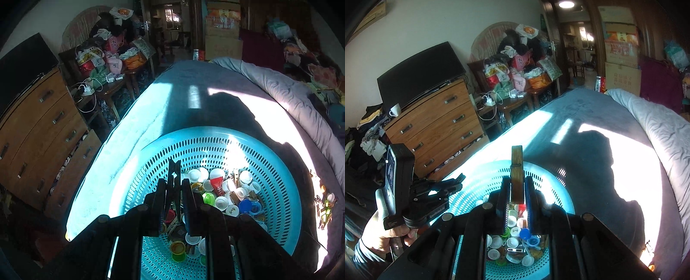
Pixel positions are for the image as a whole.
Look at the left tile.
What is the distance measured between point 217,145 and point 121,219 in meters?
0.27

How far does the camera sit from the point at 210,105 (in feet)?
1.72

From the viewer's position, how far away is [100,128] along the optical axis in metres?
1.12

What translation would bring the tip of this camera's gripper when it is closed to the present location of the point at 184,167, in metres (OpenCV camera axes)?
(0.030, 0.015, 0.186)

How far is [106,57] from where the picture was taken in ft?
3.22

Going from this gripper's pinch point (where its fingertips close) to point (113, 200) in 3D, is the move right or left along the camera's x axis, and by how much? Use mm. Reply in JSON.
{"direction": "left", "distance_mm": 97}

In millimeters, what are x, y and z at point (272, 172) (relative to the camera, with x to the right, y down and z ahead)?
(222, 55, 224)

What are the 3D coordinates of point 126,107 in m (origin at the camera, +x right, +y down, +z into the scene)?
(-0.473, -0.415, 1.273)

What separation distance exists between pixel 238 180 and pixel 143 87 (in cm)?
152.5

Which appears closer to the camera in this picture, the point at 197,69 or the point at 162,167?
the point at 162,167

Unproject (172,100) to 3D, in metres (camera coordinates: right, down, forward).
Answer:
(0.003, -0.203, 0.554)

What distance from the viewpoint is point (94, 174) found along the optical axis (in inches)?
13.68

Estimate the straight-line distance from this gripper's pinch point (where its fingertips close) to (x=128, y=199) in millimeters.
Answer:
119

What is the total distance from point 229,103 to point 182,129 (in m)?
0.38

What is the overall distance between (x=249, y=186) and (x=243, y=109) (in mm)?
383

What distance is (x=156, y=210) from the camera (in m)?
0.08

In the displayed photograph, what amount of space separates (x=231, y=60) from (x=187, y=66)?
36.0 cm

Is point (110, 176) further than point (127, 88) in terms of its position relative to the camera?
No

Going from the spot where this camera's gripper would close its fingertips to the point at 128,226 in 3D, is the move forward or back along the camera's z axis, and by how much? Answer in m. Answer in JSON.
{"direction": "back", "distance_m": 0.071}

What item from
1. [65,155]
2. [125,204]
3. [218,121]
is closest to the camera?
[125,204]

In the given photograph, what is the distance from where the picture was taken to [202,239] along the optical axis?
7.70 inches

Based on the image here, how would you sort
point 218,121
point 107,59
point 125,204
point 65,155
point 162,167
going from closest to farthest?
point 125,204
point 162,167
point 218,121
point 65,155
point 107,59

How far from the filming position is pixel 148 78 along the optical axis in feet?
5.09

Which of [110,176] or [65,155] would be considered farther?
[65,155]

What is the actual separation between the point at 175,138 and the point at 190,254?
241 millimetres

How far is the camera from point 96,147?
3.257 ft

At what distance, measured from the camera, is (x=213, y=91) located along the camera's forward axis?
1.984 ft
